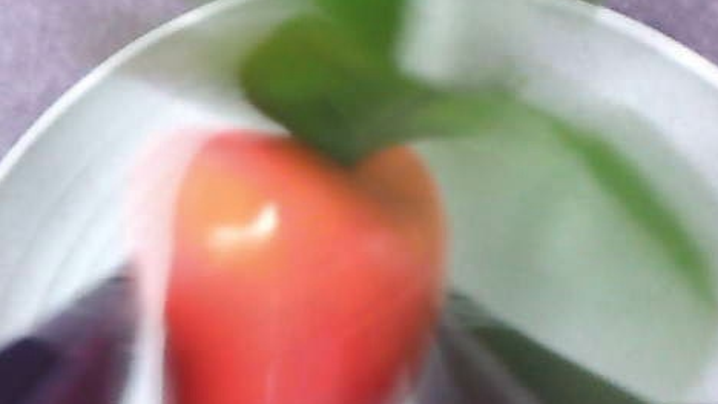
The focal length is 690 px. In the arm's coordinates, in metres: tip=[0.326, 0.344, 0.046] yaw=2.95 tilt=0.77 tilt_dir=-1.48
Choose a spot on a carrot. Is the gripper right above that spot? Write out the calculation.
Carrot: at (289, 280)
Going straight down, the gripper lands at: (269, 272)
Error right in the image ≈ 0.010 m
Error up in the image ≈ -0.006 m
Image right, in the arm's axes = (cos(yaw), sin(yaw)) = (cos(2.95), sin(2.95)) = (-0.982, 0.190)
Image up, in the arm's axes = (-sin(yaw), cos(yaw)) = (-0.190, -0.982)
Move = error right × image right + error up × image up = 0.010 × (-0.982, 0.190) + (-0.006) × (-0.190, -0.982) = (-0.009, 0.008) m
Target = tip + move = (0.326, 0.344) + (-0.009, 0.008) = (0.317, 0.352) m
Distance to move = √((-0.009)² + 0.008²) = 0.012 m
Lined up (within 0.02 m)? 0.012 < 0.02, so yes
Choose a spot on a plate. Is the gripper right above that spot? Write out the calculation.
Plate: at (26, 217)
Going straight down, the gripper lands at: (269, 272)
Error right in the image ≈ -0.076 m
Error up in the image ≈ 0.023 m
Image right, in the arm's axes = (cos(yaw), sin(yaw)) = (cos(2.95), sin(2.95)) = (-0.982, 0.190)
Image up, in the arm's axes = (-sin(yaw), cos(yaw)) = (-0.190, -0.982)
Move = error right × image right + error up × image up = -0.076 × (-0.982, 0.190) + 0.023 × (-0.190, -0.982) = (0.070, -0.037) m
Target = tip + move = (0.326, 0.344) + (0.070, -0.037) = (0.396, 0.307) m
Distance to move = √(0.070² + (-0.037)²) = 0.079 m
Lined up (within 0.02 m)? 0.079 ≥ 0.02, so no
